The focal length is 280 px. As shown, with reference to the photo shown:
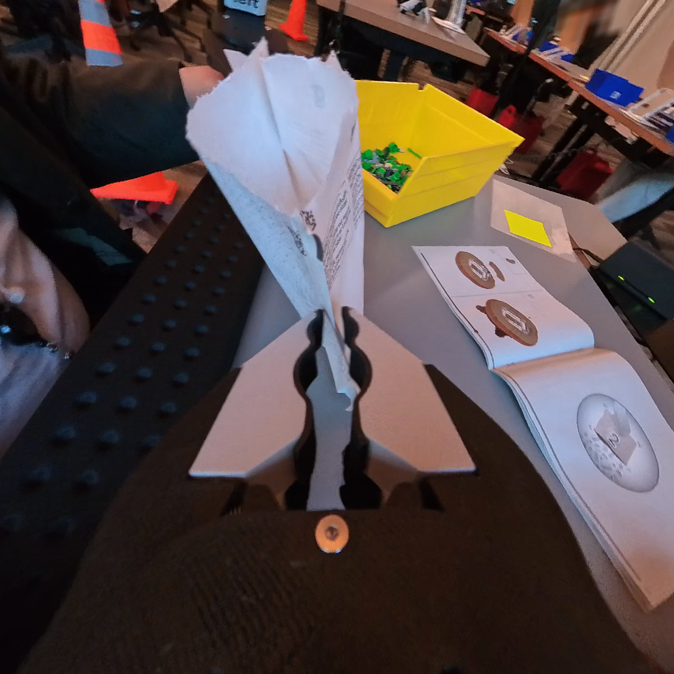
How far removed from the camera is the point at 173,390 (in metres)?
0.19

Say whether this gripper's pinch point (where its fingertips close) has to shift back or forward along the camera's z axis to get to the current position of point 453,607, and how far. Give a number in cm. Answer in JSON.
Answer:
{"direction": "back", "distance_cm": 11.1}

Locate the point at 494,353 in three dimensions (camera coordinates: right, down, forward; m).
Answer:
(0.166, 0.017, 0.298)

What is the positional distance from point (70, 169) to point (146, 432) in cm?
29.8

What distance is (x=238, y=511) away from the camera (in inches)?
2.41

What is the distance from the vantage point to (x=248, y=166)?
12.0 centimetres

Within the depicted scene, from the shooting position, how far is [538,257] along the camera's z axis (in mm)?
454

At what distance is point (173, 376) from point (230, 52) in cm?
29.0

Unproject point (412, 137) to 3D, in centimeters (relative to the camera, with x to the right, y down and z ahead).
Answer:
(15.4, -40.8, 57.8)

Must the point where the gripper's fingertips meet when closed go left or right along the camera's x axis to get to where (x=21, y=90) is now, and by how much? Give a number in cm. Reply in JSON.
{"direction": "left", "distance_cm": 29.9}

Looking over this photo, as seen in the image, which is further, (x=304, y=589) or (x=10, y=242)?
(x=10, y=242)

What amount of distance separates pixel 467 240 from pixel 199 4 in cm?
464.4

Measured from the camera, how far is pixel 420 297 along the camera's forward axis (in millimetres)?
333

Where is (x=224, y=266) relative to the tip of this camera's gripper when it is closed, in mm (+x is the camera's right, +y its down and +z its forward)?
(-103, -52, 109)

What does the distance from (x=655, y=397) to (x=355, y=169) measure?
1.412 feet

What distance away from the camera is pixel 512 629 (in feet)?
0.13

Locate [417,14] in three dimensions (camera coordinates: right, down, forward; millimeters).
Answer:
(380, -1524, 1335)

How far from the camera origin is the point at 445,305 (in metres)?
0.34

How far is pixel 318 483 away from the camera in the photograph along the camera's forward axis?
196 millimetres

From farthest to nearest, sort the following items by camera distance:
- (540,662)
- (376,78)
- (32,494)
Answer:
(376,78) > (32,494) > (540,662)

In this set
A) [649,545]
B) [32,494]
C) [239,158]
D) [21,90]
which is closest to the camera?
[239,158]

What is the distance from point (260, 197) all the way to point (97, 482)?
0.562ft

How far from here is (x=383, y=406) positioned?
81mm

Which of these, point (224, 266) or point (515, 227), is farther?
point (515, 227)

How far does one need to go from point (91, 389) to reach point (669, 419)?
1.767 ft

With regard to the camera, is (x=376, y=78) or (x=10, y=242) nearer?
(x=10, y=242)

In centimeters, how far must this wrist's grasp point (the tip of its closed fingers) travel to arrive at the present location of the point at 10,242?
27.1
